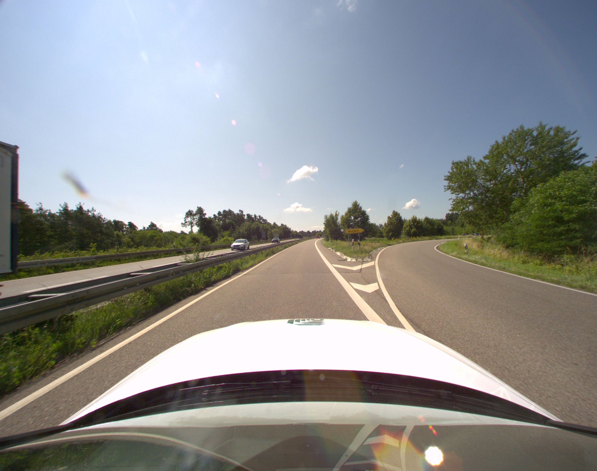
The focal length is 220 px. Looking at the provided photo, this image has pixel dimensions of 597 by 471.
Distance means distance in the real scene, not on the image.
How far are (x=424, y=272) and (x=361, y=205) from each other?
2676 centimetres

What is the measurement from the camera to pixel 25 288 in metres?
6.41

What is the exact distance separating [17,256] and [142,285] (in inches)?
137

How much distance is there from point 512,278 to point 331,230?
37.4m

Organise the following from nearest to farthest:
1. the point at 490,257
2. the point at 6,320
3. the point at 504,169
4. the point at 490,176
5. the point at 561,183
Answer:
the point at 6,320 < the point at 490,257 < the point at 561,183 < the point at 504,169 < the point at 490,176

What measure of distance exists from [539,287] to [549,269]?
14.7 feet

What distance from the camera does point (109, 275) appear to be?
10.8 m

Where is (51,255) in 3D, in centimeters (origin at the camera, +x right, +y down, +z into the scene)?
(-704, 58, 627)

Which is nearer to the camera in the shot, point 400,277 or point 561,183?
point 400,277

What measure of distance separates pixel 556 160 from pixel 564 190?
55.6 ft

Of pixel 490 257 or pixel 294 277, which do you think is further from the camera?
pixel 490 257

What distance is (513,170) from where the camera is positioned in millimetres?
32498

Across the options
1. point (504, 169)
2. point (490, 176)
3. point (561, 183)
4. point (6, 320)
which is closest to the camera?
point (6, 320)

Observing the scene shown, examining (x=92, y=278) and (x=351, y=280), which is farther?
(x=92, y=278)

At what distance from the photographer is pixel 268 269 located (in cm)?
1109

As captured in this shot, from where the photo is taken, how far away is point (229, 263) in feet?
35.4

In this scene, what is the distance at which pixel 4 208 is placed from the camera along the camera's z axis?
526cm

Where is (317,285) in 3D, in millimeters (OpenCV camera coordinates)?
(461, 1613, 7165)

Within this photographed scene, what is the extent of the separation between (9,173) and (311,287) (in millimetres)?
8066

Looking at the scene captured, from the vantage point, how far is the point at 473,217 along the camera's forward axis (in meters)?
36.9

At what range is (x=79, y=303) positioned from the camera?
356cm

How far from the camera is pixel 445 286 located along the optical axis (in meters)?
6.58

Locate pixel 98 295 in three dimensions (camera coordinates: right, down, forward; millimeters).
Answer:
(-3526, 1038, 3849)
